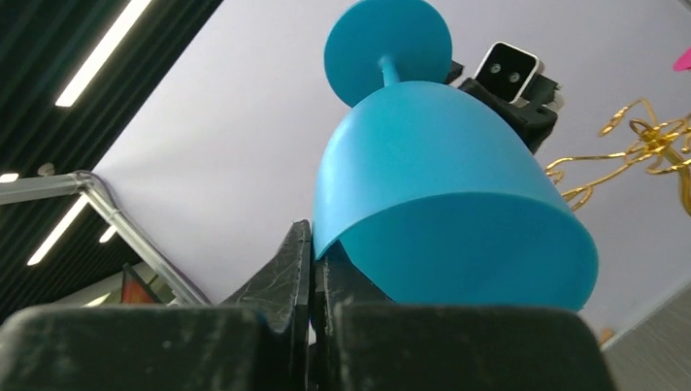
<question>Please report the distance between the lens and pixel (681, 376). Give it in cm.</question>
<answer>It's about 57.8 centimeters away.</answer>
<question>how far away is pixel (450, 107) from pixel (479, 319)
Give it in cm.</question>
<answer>~10.7 centimeters</answer>
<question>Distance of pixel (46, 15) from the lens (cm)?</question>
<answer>Roughly 181.7 centimeters.</answer>
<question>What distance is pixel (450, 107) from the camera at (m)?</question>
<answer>About 0.132 meters from the camera.</answer>
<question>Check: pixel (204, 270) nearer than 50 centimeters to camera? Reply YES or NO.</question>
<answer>NO</answer>
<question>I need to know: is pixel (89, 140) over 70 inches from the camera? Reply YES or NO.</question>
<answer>YES</answer>
